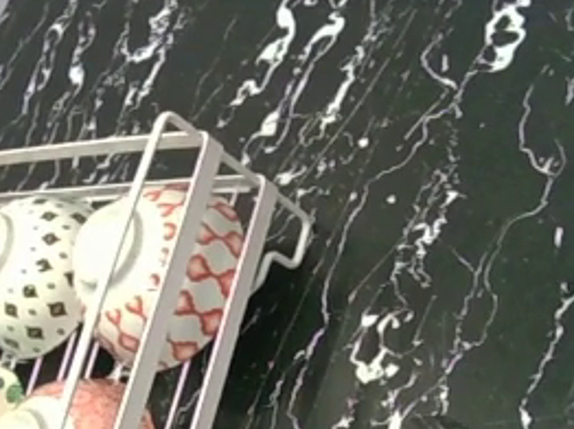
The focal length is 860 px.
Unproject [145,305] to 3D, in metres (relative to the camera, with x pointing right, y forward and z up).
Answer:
(-0.077, 0.462, -0.049)

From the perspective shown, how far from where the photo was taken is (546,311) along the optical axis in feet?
1.408

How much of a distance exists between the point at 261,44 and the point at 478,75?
0.179m

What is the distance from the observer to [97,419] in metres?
0.452

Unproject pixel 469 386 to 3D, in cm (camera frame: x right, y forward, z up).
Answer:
(9.1, 43.3, -8.6)

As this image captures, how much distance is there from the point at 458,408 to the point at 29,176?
45.3 cm

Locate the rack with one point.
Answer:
(171, 132)

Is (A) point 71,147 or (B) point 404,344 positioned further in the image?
(A) point 71,147

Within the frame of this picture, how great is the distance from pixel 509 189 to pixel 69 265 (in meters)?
0.266

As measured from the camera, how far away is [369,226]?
1.678 feet

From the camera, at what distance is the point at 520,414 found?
41.2 cm

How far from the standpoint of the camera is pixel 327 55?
59.2cm

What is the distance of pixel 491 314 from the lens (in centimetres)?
44.4

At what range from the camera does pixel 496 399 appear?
42.3cm

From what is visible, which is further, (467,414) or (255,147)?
(255,147)

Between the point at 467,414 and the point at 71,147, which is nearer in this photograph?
the point at 467,414

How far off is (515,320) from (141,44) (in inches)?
16.35

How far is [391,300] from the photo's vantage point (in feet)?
1.576
